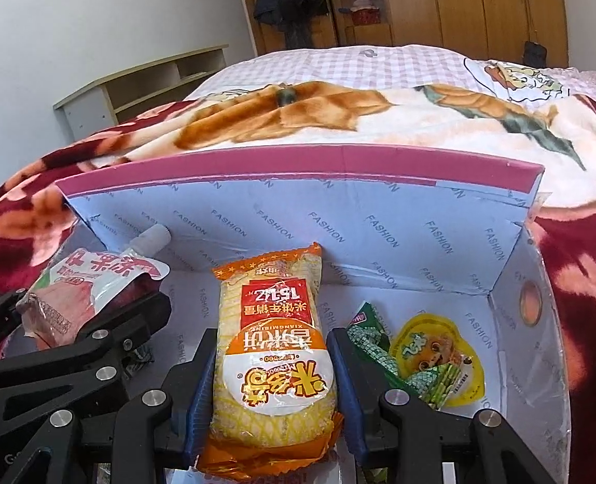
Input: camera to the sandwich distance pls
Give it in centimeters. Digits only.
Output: No sandwich in view.
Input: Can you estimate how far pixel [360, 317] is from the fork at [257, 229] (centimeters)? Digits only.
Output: Fork not found.
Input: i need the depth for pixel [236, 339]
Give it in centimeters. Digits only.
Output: 10
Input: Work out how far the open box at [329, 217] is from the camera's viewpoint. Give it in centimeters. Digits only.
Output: 14
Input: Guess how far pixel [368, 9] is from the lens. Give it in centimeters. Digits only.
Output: 224
